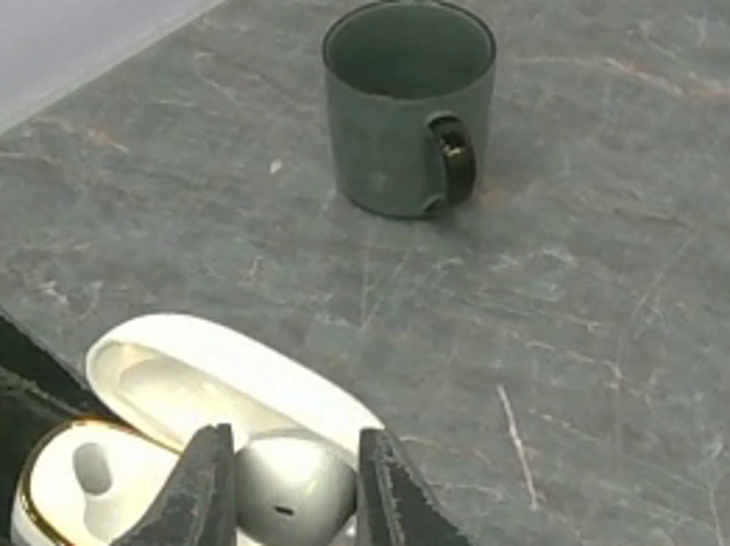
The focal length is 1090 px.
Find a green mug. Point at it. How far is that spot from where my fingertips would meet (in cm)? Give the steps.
Where the fingertips would meet: at (301, 458), depth ≈ 14.9 cm
Green mug: at (410, 59), depth ≈ 59.7 cm
Forward = object depth − fingertip depth = 59.7 − 14.9 = 44.8 cm
Right of the fingertips ≈ 5.4 cm
Down from the fingertips ≈ -15.5 cm
Total distance = √(forward² + right² + down²) = √(44.8² + 5.4² + (-15.5)²) = 47.7 cm
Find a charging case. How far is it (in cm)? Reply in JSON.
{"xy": [174, 374], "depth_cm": 16.4}
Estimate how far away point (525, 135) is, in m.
0.645
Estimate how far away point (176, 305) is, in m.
0.571
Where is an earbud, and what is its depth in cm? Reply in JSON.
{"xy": [293, 483], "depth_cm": 14.7}
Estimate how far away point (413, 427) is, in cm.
51.0
